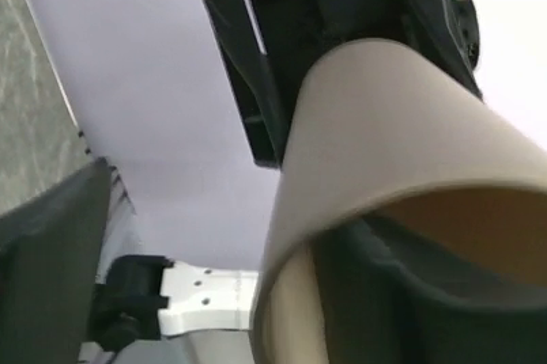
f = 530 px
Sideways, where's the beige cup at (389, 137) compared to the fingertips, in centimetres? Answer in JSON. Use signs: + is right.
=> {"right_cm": 4.2}
